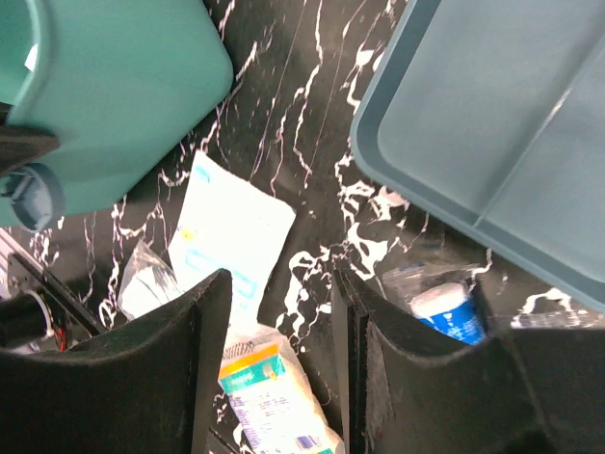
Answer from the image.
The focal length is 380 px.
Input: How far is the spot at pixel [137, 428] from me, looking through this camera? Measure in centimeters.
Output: 6.2 cm
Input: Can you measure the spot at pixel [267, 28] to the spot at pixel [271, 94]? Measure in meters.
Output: 0.041 m
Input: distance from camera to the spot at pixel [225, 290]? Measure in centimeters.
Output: 13.9 cm
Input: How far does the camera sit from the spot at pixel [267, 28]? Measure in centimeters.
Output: 24.2 cm
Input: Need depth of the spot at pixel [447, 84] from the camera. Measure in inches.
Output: 7.6 in
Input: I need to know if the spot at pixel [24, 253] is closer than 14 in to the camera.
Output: No
